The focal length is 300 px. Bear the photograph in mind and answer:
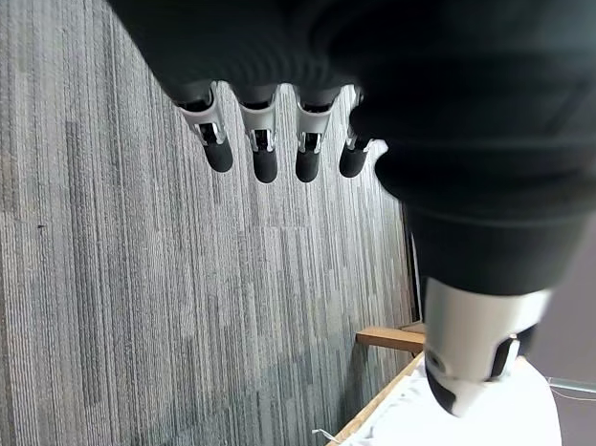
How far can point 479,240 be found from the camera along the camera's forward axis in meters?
0.061

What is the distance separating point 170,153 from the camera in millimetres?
582

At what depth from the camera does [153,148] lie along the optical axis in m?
0.559

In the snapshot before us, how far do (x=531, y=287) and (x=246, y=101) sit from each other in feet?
0.396

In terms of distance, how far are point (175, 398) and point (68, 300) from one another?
26.2 cm

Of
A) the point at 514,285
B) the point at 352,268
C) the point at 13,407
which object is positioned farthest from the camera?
the point at 352,268

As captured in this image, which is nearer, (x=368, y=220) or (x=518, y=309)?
(x=518, y=309)

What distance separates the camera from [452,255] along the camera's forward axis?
0.066m

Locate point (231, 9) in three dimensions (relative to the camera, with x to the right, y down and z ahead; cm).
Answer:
(-1.3, -4.1, 6.1)

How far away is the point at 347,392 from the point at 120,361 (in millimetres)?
758

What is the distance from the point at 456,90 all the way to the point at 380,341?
1.133 meters

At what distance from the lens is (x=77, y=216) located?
464 mm

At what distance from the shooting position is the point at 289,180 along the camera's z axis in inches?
33.00

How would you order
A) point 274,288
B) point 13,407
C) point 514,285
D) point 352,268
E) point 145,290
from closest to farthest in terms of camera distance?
point 514,285 < point 13,407 < point 145,290 < point 274,288 < point 352,268

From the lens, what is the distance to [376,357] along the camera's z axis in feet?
3.757

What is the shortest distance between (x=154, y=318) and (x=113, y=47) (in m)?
0.466

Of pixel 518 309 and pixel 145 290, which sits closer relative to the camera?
pixel 518 309

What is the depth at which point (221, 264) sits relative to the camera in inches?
25.54

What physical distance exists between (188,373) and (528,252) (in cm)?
64.3

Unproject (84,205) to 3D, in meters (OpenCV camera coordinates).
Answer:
(-0.328, -0.026, 0.473)

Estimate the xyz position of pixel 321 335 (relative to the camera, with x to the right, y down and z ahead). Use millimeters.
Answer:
(72, 349, 901)

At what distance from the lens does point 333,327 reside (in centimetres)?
94.6

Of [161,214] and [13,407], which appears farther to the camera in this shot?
[161,214]
